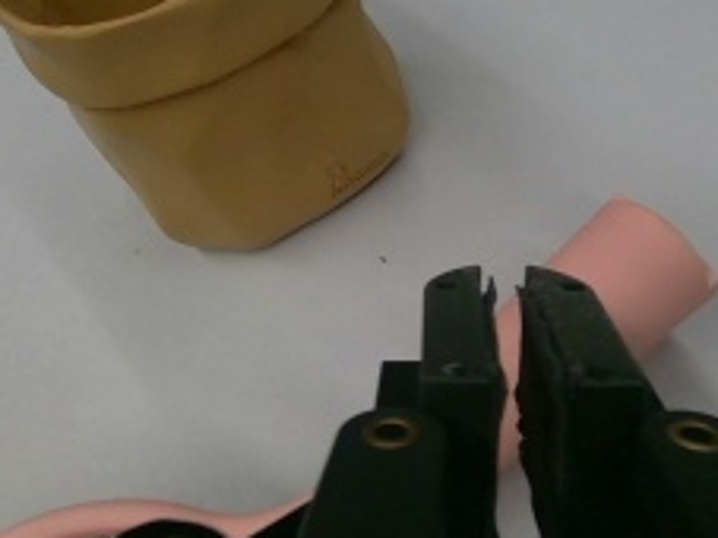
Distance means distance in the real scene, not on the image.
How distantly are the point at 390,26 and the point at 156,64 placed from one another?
11.4 cm

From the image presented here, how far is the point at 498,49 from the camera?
0.219m

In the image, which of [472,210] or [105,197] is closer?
[472,210]

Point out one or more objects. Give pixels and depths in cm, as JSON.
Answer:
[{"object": "pink hairbrush", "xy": [624, 273], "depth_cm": 13.4}, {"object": "tan pouch", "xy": [213, 83], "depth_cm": 14.7}]

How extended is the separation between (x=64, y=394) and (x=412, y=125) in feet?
0.397

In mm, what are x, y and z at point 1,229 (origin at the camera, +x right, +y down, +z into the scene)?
(-106, -12, 218)

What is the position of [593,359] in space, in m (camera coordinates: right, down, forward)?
(0.025, 0.010, 0.071)

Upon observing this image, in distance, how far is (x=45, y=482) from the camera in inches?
6.71

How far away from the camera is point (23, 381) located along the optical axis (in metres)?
0.187

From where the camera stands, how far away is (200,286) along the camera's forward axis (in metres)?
0.192

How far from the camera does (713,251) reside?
16.7 centimetres

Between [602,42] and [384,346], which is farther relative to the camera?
[602,42]

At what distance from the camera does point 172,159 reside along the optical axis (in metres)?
0.160

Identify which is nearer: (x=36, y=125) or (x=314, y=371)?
(x=314, y=371)

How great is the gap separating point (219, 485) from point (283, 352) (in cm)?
3.5

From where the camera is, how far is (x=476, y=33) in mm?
225

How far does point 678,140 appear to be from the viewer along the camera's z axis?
18.7 cm

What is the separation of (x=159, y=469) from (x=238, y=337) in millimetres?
37
